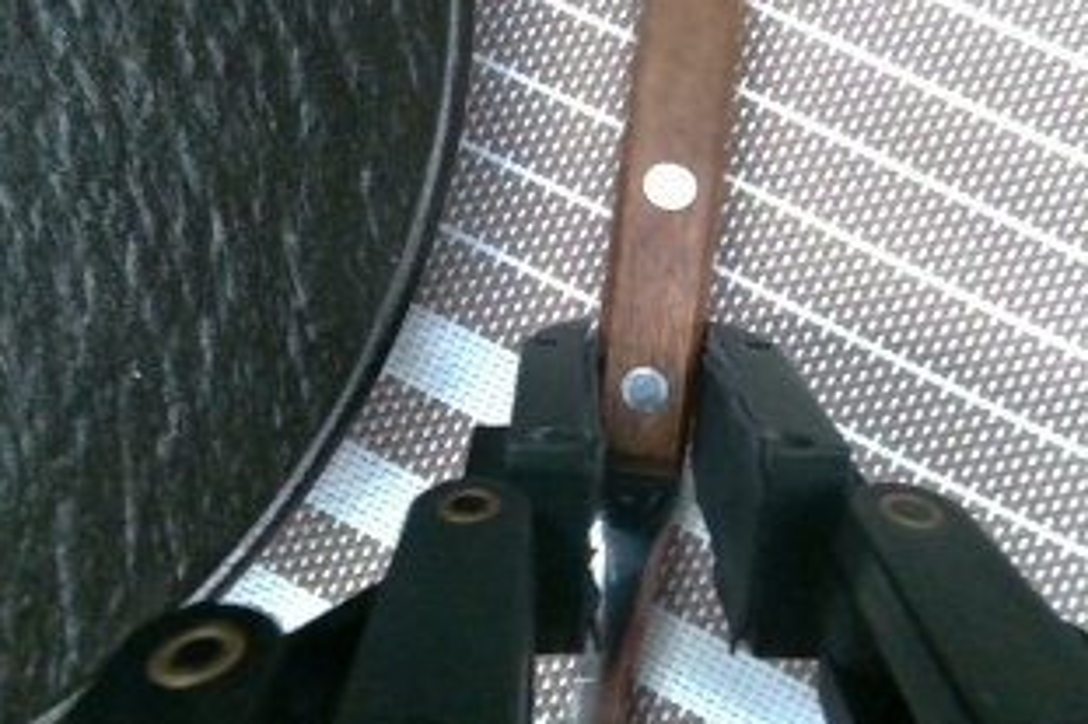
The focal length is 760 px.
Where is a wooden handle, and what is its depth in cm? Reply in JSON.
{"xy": [666, 229], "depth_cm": 9.0}
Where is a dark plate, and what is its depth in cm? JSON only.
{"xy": [145, 106], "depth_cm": 10.7}
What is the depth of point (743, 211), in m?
0.12
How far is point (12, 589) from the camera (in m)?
0.10
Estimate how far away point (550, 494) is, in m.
0.07
